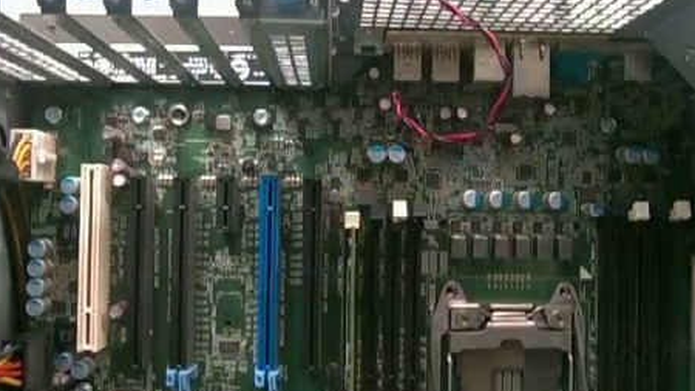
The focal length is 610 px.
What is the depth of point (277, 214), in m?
0.286
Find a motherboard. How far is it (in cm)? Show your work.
Location: (329, 283)
Endpoints: (35, 319), (598, 275)
Size in the image = sqrt((598 - 35)^2 + (319 - 275)^2) = 565 px
Physical size: about 27.4 cm
Distance from the camera = focal length * physical size / size in the image = 610 * 27.4 / 565 = 29.6 cm
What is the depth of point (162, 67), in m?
0.257
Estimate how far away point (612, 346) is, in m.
0.297
